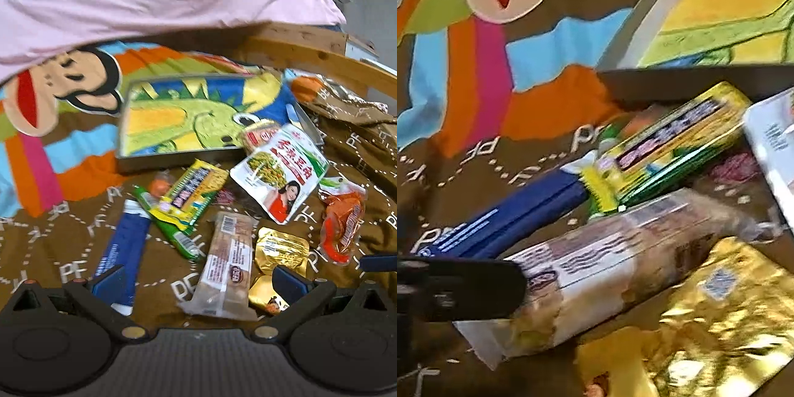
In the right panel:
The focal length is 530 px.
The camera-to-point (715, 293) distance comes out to twenty-two centimetres.
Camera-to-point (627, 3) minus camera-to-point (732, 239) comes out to twenty-eight centimetres.
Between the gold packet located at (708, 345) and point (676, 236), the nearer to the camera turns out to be the gold packet located at (708, 345).
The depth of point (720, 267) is twenty-three centimetres.
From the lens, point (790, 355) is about nineteen centimetres away.
